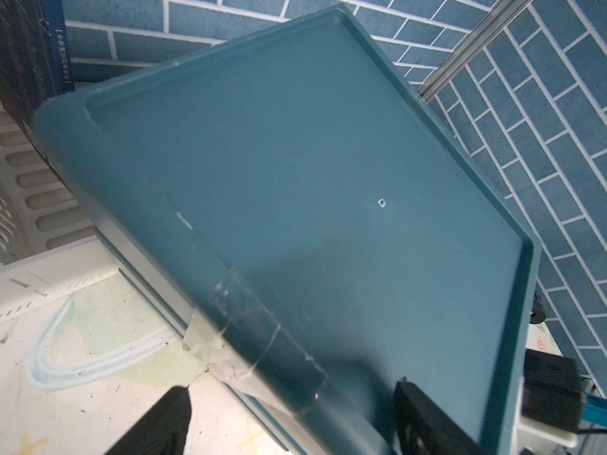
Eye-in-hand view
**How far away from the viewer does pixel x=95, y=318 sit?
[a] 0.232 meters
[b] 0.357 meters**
[a] 0.232 meters

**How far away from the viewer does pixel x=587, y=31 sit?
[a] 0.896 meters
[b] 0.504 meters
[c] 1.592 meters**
[b] 0.504 meters

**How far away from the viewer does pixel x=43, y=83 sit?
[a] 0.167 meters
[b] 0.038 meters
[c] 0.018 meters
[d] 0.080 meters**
[a] 0.167 meters

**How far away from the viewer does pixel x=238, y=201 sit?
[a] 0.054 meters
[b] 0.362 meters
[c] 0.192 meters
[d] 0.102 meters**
[d] 0.102 meters

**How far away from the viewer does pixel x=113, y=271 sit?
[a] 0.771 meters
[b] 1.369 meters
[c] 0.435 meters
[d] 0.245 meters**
[d] 0.245 meters

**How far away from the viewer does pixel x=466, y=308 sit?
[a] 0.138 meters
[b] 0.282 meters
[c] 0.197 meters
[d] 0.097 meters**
[a] 0.138 meters

